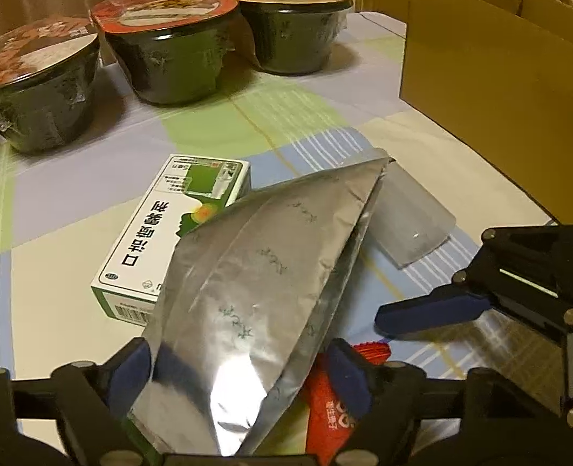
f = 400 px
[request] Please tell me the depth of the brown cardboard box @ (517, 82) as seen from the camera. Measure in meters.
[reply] 0.25 meters
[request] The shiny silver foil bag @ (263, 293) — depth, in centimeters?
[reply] 14 centimeters
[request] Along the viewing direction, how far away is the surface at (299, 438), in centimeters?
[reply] 16 centimeters
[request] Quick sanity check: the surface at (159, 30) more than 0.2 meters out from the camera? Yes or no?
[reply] yes
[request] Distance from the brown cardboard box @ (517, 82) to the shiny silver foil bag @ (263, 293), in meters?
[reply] 0.25 meters
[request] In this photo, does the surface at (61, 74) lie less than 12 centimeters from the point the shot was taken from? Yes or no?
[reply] no
